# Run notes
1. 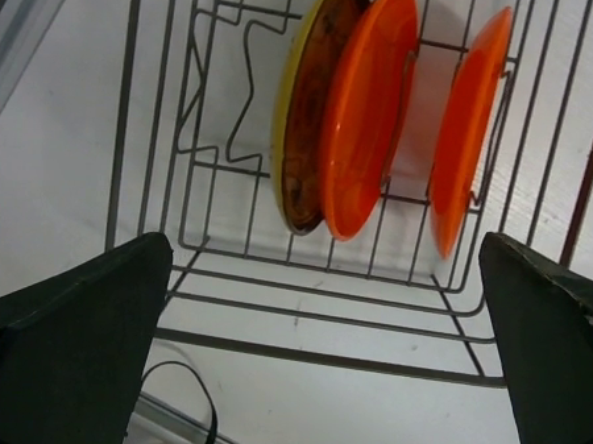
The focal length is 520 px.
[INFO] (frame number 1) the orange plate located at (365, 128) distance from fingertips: 12.9 centimeters
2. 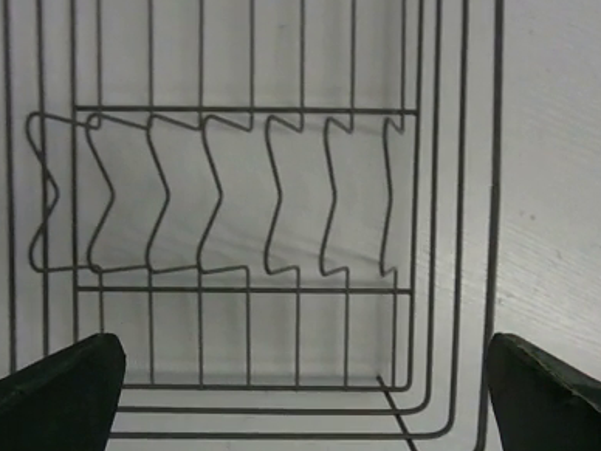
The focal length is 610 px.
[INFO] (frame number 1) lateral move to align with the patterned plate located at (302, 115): 1.3 centimeters to the left
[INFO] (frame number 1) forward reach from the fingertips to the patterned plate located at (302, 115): 9.9 centimeters
